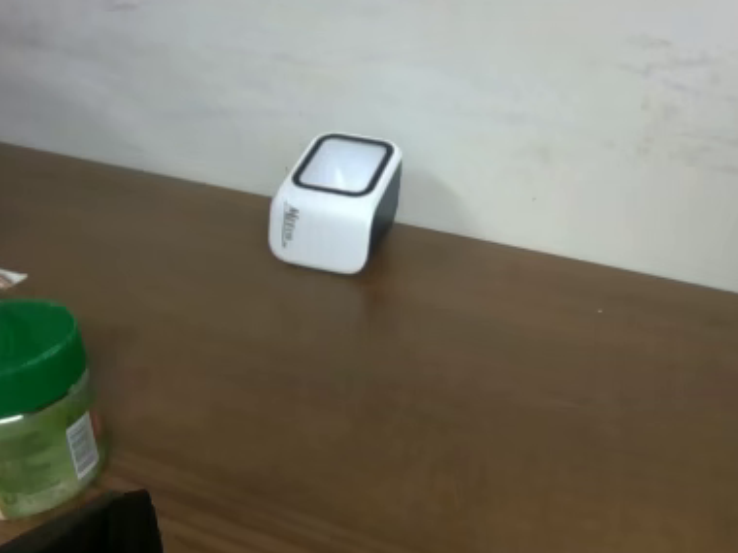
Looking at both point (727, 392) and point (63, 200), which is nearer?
point (727, 392)

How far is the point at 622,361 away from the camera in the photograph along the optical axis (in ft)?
1.477

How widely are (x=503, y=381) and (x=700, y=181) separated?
283 mm

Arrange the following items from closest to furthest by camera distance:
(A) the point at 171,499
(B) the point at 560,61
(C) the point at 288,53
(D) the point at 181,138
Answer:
(A) the point at 171,499 < (B) the point at 560,61 < (C) the point at 288,53 < (D) the point at 181,138

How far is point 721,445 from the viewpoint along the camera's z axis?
0.368 meters

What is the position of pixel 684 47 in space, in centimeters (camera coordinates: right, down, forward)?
(26.4, -19.2, 50.1)

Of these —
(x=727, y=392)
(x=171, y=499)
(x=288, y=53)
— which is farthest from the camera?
(x=288, y=53)

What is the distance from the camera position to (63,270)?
21.02 inches

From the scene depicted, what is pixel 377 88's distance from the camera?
24.39 inches

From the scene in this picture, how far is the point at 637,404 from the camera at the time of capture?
1.327 ft

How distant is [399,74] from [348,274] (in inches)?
8.01

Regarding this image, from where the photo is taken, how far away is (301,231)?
54.8 cm

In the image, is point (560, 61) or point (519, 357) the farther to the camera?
point (560, 61)

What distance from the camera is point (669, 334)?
1.601ft

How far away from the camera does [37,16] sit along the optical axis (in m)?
0.736

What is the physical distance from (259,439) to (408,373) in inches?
4.43

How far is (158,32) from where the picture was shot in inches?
27.02

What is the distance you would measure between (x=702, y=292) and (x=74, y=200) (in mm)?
616

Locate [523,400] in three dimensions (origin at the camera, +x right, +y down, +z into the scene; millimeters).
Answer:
(102, 82, 405)

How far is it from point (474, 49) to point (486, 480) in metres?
0.394

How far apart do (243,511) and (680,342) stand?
0.355m

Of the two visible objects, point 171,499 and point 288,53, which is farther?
point 288,53

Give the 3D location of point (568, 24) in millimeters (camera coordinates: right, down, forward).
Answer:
(172, -218, 531)
